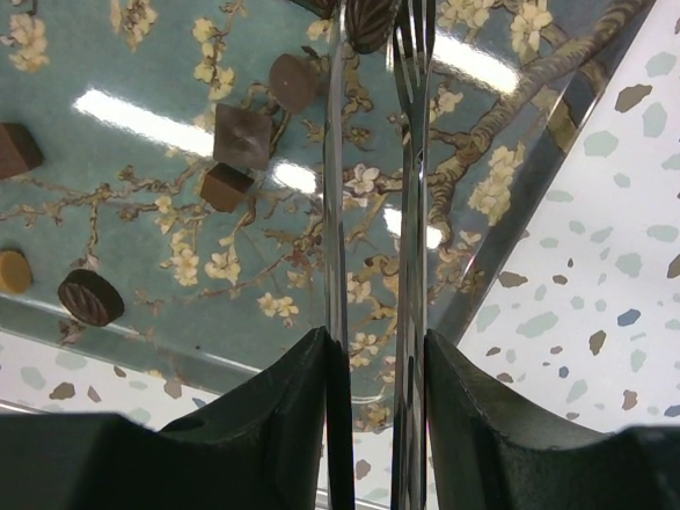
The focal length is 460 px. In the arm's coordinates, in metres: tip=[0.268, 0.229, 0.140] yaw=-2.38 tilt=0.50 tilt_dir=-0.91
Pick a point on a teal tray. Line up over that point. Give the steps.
Teal tray: at (139, 232)
Spot straight below the gripper: (366, 238)
Offset right in the image ≈ -0.127 m
Offset up in the image ≈ 0.005 m
Image right, in the arm's axes = (cos(yaw), sin(yaw)) = (cos(-2.38), sin(-2.38)) = (-0.724, -0.690)
Image up, in the arm's axes = (-sin(yaw), cos(yaw)) = (0.690, -0.724)
Move = offset right × image right + offset up × image up = -0.127 × (-0.724, -0.690) + 0.005 × (0.690, -0.724) = (0.095, 0.084) m
Goal = tip + move = (0.268, 0.229) + (0.095, 0.084) = (0.363, 0.313) m
Length of the move = √(0.095² + 0.084²) = 0.127 m
Lined up to begin with (within 0.02 m)? 0.127 ≥ 0.02, so no
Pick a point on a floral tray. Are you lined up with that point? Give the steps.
Floral tray: at (533, 139)
Spot straight below the gripper: (366, 238)
Offset right in the image ≈ 0.091 m
Offset up in the image ≈ 0.055 m
Image right, in the arm's axes = (cos(yaw), sin(yaw)) = (cos(-2.38), sin(-2.38)) = (-0.724, -0.690)
Image up, in the arm's axes = (-sin(yaw), cos(yaw)) = (0.690, -0.724)
Move = offset right × image right + offset up × image up = 0.091 × (-0.724, -0.690) + 0.055 × (0.690, -0.724) = (-0.028, -0.103) m
Goal = tip + move = (0.268, 0.229) + (-0.028, -0.103) = (0.240, 0.126) m
Length of the move = √((-0.028)² + (-0.103)²) = 0.107 m
Lined up (within 0.02 m)? 0.107 ≥ 0.02, so no
